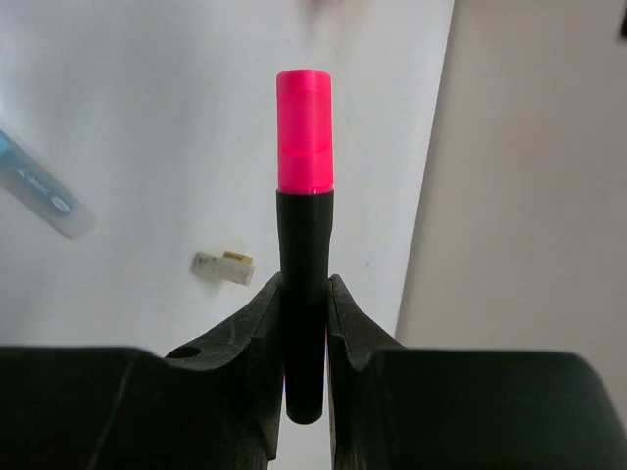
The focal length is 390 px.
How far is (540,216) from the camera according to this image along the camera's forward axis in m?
0.619

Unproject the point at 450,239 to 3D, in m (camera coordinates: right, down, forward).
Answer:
(0.235, 0.013, 0.705)

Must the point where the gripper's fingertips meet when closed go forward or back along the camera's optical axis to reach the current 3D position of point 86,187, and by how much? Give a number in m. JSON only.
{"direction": "forward", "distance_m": 0.143}

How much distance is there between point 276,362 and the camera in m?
0.097

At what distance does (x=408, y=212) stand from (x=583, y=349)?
34.2 centimetres

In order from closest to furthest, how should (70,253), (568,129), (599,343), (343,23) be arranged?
(70,253) < (343,23) < (599,343) < (568,129)

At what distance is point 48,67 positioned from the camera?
0.264m

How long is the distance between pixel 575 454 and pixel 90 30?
357mm

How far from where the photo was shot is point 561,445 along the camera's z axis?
2.9cm

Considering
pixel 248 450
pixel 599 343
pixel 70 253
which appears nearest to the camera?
pixel 248 450

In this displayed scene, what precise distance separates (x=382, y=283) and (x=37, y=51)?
551 mm

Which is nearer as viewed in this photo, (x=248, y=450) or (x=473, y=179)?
(x=248, y=450)

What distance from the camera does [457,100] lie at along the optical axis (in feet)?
2.423

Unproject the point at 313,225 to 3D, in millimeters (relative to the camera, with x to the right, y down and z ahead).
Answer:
(-2, -2, 110)

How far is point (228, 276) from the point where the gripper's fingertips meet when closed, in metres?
0.233

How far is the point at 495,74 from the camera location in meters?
0.699

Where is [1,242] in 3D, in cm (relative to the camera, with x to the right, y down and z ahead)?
(-21.6, 0.7, 25.6)

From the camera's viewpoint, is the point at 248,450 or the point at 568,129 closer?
the point at 248,450

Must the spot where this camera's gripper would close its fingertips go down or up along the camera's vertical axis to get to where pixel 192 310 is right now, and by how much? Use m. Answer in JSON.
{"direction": "down", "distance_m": 0.059}

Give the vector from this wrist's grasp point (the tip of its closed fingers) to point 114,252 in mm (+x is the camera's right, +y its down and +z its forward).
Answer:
(-165, -3, 164)

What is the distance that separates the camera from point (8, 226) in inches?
10.14

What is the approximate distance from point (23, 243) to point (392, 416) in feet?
1.043

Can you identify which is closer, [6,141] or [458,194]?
[6,141]

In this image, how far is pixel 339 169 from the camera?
535 millimetres

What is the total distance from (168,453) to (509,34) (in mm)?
838

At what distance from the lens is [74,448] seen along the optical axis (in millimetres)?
29

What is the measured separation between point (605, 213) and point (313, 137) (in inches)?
24.61
